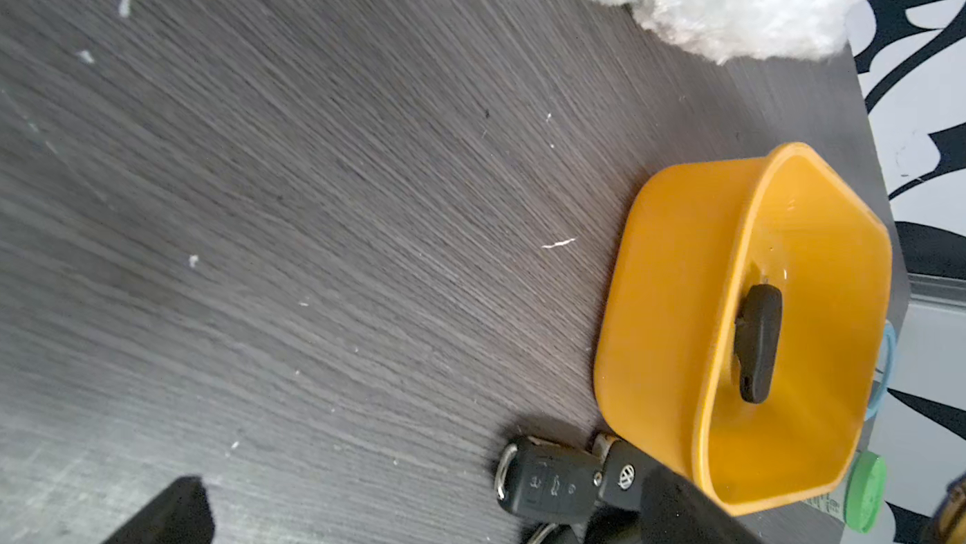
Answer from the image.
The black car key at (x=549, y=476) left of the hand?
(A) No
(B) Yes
(A)
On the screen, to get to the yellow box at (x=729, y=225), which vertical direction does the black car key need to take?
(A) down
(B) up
(B)
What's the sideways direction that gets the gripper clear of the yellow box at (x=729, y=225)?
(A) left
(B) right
(A)
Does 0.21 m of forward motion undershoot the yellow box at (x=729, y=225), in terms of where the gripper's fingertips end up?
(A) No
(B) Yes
(A)
